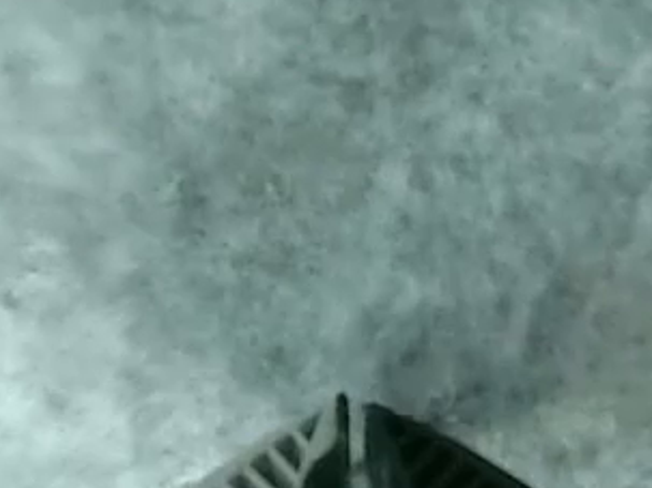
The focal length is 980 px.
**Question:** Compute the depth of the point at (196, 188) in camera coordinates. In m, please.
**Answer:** Approx. 0.111 meters

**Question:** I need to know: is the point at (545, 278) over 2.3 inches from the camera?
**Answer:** Yes

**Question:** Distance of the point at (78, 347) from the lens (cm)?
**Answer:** Approx. 12.1 centimeters

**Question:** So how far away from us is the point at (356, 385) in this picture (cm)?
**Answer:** Approx. 11.5 centimeters

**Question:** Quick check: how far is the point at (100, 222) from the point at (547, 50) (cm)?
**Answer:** Approx. 5.4 centimeters

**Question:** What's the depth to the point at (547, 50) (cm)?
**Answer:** Approx. 9.9 centimeters

